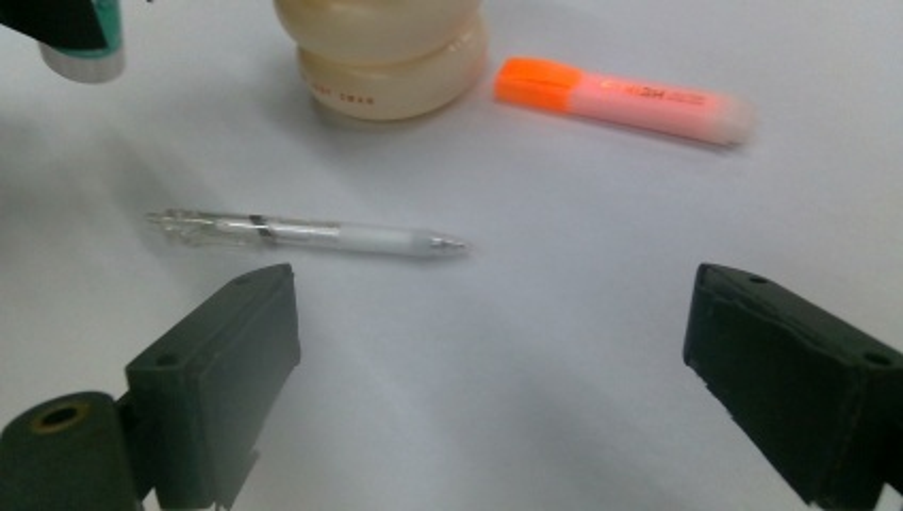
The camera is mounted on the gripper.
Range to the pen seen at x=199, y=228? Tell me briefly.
20.5 centimetres.

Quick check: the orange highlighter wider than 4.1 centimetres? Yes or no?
no

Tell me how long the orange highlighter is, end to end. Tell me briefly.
11.9 centimetres or so.

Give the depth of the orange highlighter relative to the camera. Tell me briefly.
Around 20.5 centimetres.

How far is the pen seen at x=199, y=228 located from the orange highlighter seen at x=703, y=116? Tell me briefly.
~23.0 centimetres

